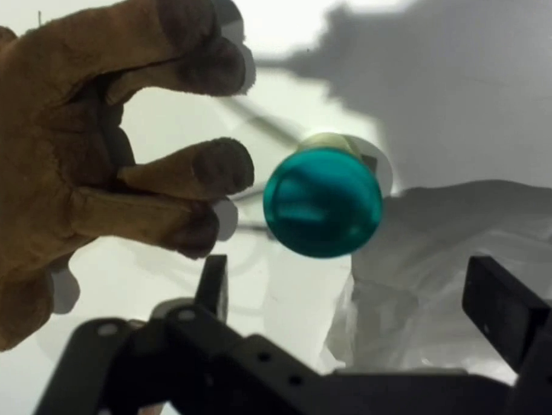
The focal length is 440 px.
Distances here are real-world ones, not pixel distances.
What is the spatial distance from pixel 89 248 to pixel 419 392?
0.251 m

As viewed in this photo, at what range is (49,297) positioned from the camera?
0.924 ft

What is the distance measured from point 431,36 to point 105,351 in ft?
0.625

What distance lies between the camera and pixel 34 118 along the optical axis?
0.196 m

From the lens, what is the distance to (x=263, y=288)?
28.1 cm

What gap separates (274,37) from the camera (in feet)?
0.713

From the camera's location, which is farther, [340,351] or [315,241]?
[340,351]

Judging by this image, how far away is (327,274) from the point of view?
0.887 ft

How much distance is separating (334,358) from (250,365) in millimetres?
218

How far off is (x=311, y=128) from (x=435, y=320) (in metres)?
0.136

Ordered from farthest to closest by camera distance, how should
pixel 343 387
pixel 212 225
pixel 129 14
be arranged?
pixel 212 225, pixel 129 14, pixel 343 387

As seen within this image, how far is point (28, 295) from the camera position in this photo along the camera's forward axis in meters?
0.262

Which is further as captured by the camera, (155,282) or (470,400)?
(155,282)

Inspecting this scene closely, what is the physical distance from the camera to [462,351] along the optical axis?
0.892ft

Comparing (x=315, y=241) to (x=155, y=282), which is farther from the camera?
(x=155, y=282)

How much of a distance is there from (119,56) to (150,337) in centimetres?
12.5

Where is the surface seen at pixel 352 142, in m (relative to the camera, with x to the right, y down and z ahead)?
(0.040, -0.034, 0.235)

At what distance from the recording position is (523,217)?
238 millimetres

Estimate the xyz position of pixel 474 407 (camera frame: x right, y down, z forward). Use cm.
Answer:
(3.8, 3.9, 8.7)

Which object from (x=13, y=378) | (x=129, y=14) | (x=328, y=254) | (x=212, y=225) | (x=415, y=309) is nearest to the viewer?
(x=129, y=14)

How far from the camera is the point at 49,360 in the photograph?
1.134ft

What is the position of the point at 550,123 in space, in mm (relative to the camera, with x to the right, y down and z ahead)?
(131, -40, 216)

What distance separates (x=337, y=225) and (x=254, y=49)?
0.322 feet
